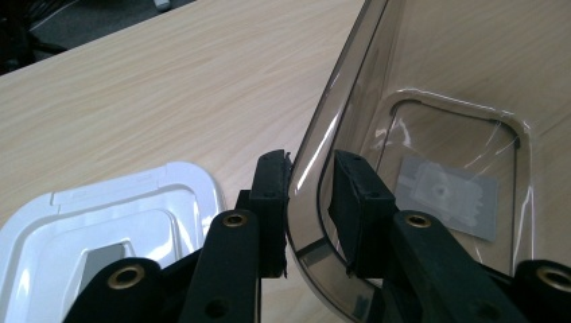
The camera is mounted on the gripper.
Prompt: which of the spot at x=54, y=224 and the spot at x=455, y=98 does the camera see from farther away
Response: The spot at x=455, y=98 is more distant.

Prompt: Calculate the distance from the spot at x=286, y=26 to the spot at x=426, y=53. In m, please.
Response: I get 0.156 meters.

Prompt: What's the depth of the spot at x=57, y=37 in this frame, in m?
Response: Maybe 1.389 meters.

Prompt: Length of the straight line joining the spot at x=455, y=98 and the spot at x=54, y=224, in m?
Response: Around 0.354 meters, point to point.

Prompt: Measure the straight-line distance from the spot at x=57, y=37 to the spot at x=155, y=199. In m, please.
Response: Close to 1.652 meters.

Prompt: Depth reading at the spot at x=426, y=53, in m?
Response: Depth: 0.301 meters.

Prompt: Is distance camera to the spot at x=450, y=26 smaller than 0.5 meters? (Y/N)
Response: Y

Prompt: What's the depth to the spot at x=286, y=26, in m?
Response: That's 0.337 meters.

